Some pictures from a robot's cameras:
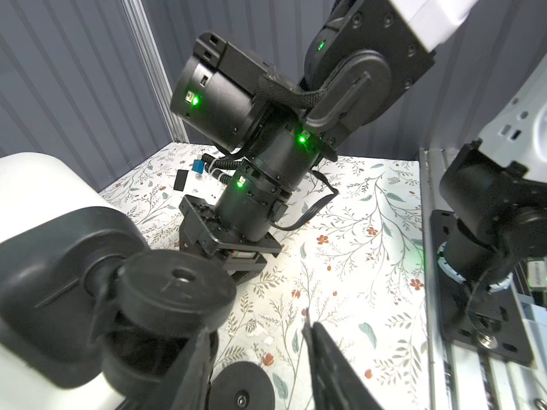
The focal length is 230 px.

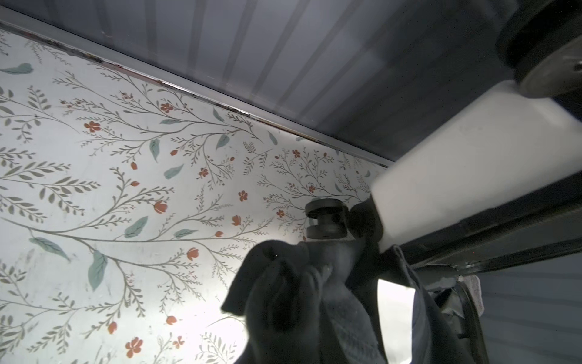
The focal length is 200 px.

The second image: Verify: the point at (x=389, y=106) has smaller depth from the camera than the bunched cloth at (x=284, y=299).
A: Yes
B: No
B
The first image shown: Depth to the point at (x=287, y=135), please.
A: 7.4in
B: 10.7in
A
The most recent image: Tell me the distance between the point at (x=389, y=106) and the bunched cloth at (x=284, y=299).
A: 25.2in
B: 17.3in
B
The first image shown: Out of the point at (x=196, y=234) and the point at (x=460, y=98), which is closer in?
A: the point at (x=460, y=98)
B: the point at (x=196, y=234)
B
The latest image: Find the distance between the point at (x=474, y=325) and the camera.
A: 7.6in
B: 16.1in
B
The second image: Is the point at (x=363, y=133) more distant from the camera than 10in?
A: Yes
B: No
A
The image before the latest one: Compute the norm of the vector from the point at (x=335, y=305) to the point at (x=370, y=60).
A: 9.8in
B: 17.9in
A
